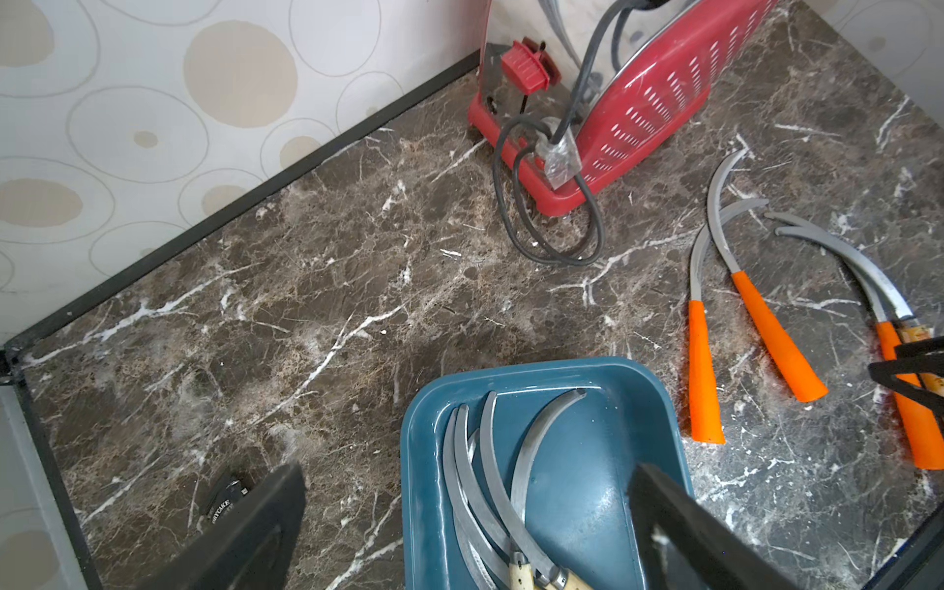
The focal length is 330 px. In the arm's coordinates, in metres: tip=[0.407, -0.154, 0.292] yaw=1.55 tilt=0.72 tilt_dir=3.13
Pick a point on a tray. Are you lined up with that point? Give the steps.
Tray: at (617, 428)
Spot straight below the gripper: (471, 411)
Gap right in the image ≈ 0.157 m
Gap up in the image ≈ -0.018 m
Image right, in the arm's axes = (cos(yaw), sin(yaw)) = (cos(1.55), sin(1.55)) = (0.021, 1.000)
Image up, in the arm's axes = (-sin(yaw), cos(yaw)) = (-1.000, 0.021)
Move = gap right × image right + gap up × image up = 0.157 × (0.021, 1.000) + (-0.018) × (-1.000, 0.021) = (0.021, 0.157) m
Target = tip + move = (0.407, -0.154) + (0.021, 0.157) = (0.428, 0.003) m
Distance to move = √(0.021² + 0.157²) = 0.158 m
Lined up (within 0.02 m)? 0.158 ≥ 0.02, so no
